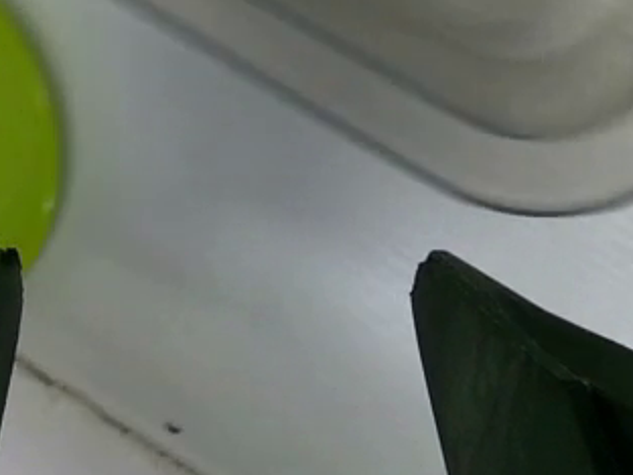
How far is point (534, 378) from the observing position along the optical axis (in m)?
0.10

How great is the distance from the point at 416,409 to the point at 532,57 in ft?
0.42

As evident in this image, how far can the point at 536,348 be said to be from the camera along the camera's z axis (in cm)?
10.1

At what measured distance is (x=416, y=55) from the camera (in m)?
0.25

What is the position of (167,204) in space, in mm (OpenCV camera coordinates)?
(-54, -12, 285)

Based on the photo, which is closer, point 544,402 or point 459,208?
point 544,402

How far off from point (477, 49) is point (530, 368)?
0.17m

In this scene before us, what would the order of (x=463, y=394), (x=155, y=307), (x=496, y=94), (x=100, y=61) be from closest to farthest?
(x=463, y=394)
(x=496, y=94)
(x=100, y=61)
(x=155, y=307)

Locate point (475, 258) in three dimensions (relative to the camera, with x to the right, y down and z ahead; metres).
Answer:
(0.051, 0.006, 0.270)

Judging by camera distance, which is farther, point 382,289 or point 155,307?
point 155,307

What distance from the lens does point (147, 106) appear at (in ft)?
0.90

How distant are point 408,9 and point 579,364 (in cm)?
17.4

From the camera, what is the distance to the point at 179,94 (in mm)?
271

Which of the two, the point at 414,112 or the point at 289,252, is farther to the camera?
the point at 289,252

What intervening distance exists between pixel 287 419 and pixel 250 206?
82 millimetres

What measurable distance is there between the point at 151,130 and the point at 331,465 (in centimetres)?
14.0

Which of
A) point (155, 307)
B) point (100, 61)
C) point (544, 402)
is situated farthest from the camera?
point (155, 307)

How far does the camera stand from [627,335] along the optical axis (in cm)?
26.8

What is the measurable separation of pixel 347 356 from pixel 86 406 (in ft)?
0.36

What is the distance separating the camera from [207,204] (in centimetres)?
28.2

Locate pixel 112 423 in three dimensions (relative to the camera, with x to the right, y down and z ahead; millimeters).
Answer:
(-82, 74, 321)

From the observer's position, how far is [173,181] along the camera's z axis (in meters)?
0.28

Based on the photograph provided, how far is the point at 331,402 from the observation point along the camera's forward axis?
0.978ft
